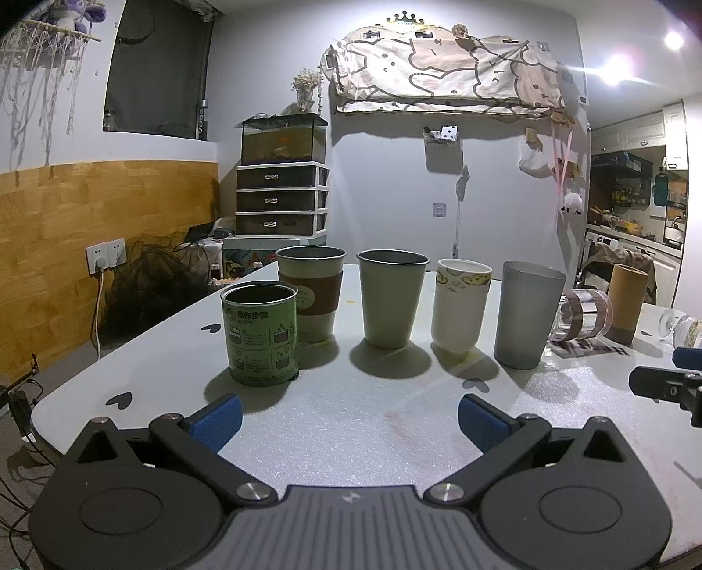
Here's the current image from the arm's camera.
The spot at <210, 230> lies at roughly 131.4 centimeters from the camera.
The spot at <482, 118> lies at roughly 105.3 centimeters from the camera.
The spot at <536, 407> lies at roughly 27.1 centimeters from the camera.
